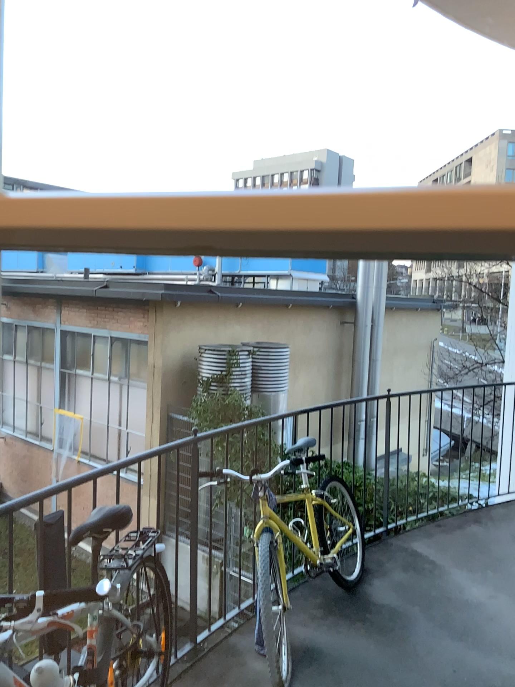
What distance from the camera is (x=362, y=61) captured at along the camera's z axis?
2.97 metres

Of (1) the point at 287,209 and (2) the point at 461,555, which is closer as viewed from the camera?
(1) the point at 287,209

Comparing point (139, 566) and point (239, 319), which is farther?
point (239, 319)

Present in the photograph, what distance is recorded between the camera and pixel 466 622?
711 mm

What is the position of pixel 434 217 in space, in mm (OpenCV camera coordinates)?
(78, -52, 250)

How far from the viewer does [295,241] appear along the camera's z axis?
29 cm

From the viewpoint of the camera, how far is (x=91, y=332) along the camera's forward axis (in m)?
0.95

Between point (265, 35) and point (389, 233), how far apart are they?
1695mm

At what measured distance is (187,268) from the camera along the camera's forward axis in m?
1.37

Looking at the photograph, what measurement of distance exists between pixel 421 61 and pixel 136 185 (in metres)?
3.91

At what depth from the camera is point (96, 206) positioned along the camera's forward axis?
308mm

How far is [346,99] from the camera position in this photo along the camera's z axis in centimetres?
278

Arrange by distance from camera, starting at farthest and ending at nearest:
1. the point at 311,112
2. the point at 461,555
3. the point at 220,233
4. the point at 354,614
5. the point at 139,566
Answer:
the point at 311,112, the point at 139,566, the point at 354,614, the point at 461,555, the point at 220,233

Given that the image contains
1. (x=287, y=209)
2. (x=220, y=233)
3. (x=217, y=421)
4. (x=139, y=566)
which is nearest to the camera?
(x=287, y=209)

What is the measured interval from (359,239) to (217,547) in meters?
1.52

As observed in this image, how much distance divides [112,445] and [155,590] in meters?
0.45

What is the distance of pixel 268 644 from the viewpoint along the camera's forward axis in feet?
6.77

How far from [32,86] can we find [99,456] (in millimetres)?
582

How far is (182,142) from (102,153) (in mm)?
364

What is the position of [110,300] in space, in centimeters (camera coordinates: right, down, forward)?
(-26, -6, 102)

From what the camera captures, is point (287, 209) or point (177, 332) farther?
point (177, 332)

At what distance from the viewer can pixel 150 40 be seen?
3.64ft

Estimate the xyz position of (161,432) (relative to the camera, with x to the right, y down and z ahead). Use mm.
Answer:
(-213, 214, 1271)
